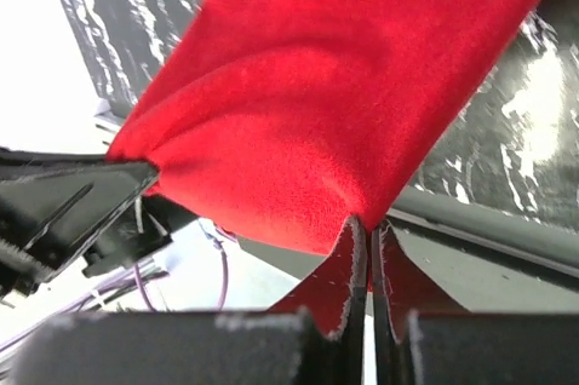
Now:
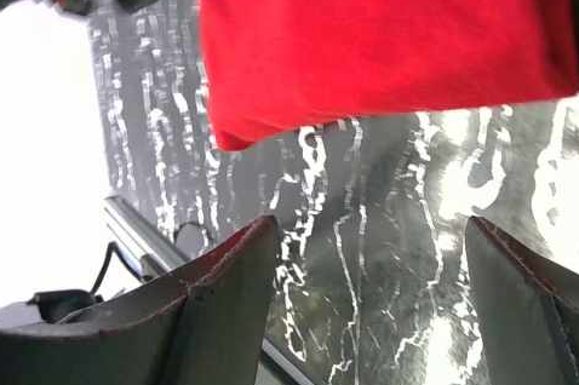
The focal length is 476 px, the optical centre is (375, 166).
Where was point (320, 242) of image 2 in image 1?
hidden
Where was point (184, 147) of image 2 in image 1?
[181, 5]
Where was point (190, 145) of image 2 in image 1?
[188, 1]
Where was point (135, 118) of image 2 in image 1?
[112, 3]
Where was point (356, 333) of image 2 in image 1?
hidden
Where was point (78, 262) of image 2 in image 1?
hidden
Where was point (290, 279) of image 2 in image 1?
hidden
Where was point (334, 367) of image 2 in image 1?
hidden
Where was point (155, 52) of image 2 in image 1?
out of view
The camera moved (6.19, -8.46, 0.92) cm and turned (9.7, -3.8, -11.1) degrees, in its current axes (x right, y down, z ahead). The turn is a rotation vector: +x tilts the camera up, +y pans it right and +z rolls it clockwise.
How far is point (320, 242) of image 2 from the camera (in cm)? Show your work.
In image 1: hidden, so can't triangulate
Depth by eye: about 32.1 cm
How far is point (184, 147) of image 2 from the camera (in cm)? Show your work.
In image 1: (181, 5)
Lens distortion: small
Without the rotation = (181, 5) rotated by (-9.7, 3.8, 11.1) degrees = (249, 64)
Parallax in y = 64 - 147 = -83 px
Pixels from centre = 64 - 166 = -102 px
Depth = (focal length * move down - pixels from centre * move ahead) / parallax = (476 * (-8.46) - (-102) * 0.92) / (-83) = (-4026.96 - (-93.84)) / (-83) = -3933.12 / (-83) = 47.4 cm
